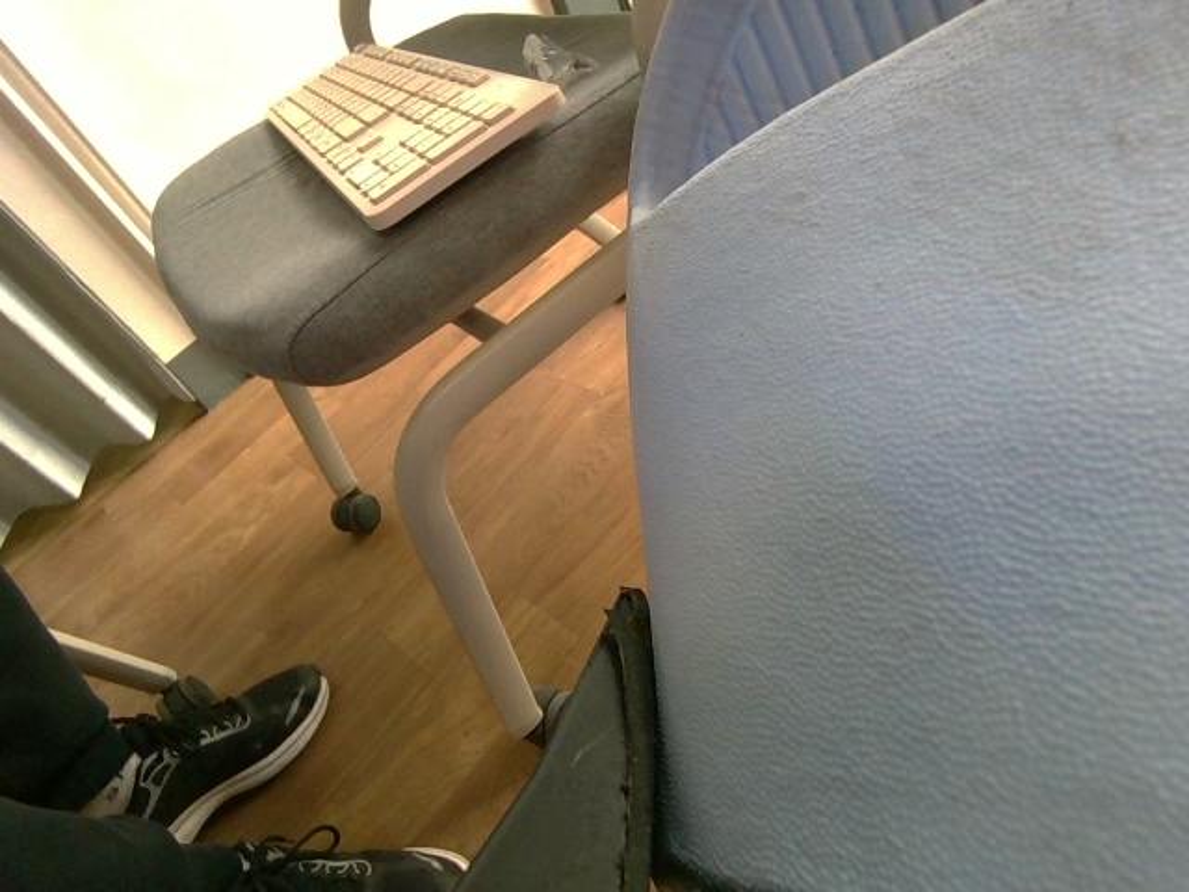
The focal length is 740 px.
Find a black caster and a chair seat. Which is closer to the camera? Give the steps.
Black caster: at (357, 511), depth ≈ 90.6 cm
Chair seat: at (279, 277), depth ≈ 43.8 cm
Comparison: 43.8 < 90.6
Closer to the camera: chair seat
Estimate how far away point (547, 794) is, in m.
0.06
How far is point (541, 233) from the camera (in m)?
0.43
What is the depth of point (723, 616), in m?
0.07
